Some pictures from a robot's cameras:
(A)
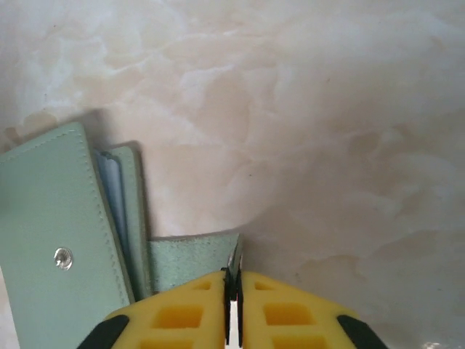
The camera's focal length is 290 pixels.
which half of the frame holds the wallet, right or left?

left

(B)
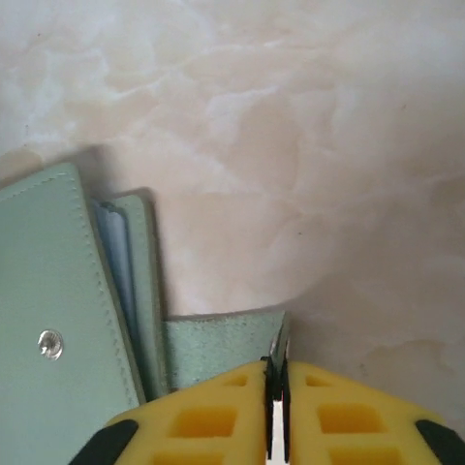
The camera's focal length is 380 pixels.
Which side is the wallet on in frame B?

left

